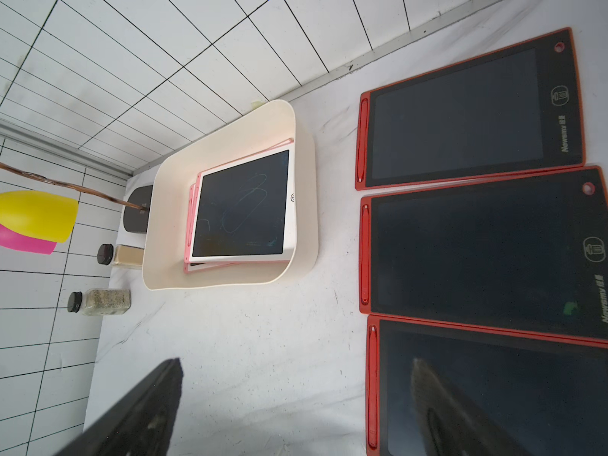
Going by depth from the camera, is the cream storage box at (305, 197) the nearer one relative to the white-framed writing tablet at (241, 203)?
yep

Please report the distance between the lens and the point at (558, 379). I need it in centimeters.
22.5

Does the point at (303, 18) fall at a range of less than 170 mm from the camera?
nope

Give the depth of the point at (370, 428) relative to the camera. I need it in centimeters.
29.3

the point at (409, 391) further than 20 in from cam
nope

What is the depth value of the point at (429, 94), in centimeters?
33.4

